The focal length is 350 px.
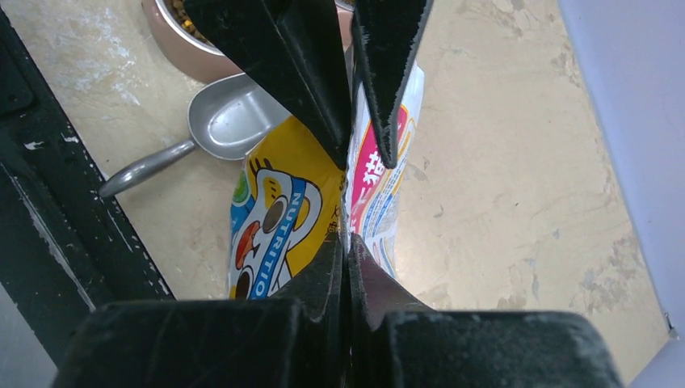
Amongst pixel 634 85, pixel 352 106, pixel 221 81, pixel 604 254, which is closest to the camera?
pixel 352 106

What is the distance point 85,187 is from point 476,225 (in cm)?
48.2

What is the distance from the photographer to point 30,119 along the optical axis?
0.323 metres

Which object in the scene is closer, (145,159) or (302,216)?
(302,216)

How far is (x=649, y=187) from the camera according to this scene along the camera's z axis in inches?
24.42

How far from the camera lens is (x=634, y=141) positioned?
1.991ft

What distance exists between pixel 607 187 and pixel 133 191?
0.735 meters

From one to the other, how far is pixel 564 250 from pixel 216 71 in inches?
23.07

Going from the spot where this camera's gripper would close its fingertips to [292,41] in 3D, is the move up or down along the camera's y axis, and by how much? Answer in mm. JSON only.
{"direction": "up", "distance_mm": 69}

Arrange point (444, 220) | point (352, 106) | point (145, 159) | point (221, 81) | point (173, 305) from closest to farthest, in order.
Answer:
point (173, 305), point (352, 106), point (145, 159), point (221, 81), point (444, 220)

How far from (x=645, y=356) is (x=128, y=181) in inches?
35.23

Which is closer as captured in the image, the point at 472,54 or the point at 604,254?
the point at 472,54

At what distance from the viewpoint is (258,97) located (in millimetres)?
397

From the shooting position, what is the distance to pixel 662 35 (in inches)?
20.16

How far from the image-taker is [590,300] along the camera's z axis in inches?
23.81

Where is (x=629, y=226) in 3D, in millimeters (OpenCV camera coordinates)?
(522, 52, 645)

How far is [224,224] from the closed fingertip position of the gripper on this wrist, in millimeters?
276

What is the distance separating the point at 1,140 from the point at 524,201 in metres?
0.640

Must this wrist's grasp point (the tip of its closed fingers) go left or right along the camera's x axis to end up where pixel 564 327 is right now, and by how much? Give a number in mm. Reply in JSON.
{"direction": "right", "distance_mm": 22}

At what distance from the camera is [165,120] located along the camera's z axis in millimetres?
368

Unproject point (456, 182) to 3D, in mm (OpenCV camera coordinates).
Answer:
(154, -24, 502)

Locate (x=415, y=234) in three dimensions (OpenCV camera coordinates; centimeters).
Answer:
(9.0, 4.8, 47.7)

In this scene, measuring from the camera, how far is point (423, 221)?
482mm

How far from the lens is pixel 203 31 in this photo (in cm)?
9.5

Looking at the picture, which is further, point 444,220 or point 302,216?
point 444,220

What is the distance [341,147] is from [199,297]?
32.2cm

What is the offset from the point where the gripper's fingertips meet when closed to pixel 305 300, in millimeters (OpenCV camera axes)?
(-8, -3, -69)
